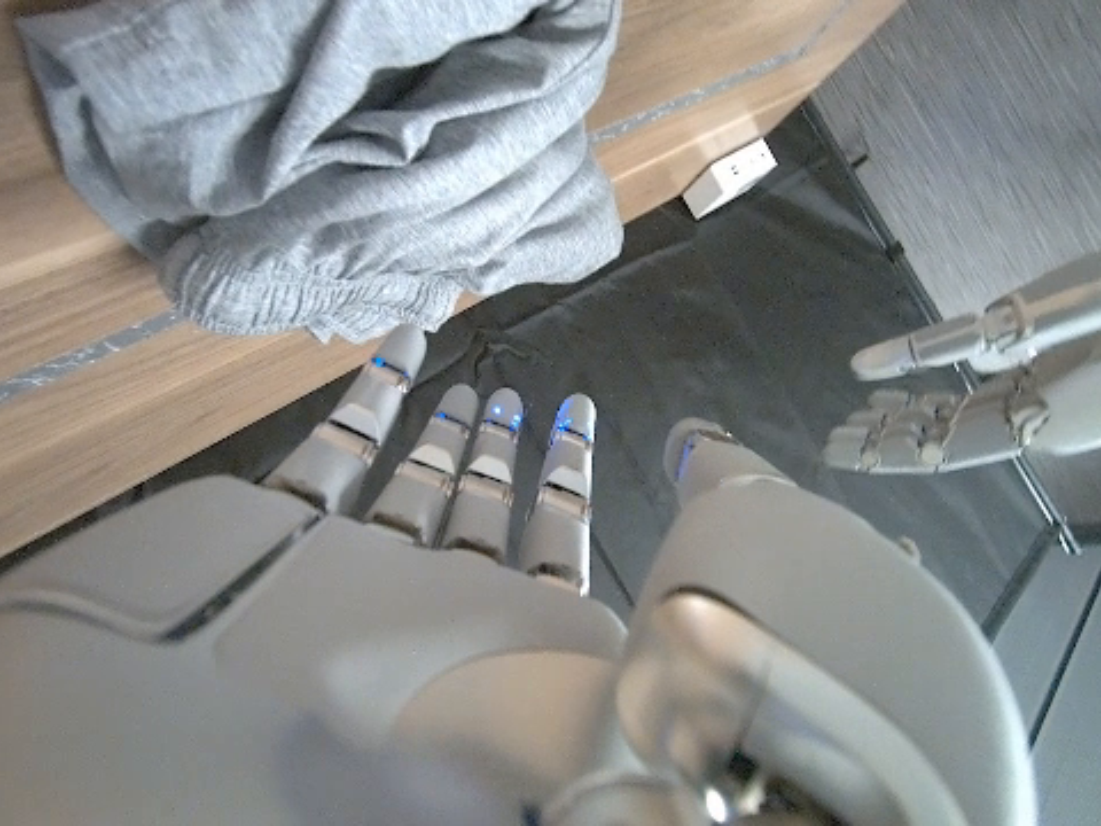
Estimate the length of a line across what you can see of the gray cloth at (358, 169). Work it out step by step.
True span ≈ 25.7 cm
Edges: (67, 169), (599, 169)
Span in pixels = 599 - 67 = 532 px
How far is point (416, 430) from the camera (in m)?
0.589
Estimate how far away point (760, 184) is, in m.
0.915
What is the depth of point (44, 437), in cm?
31.1
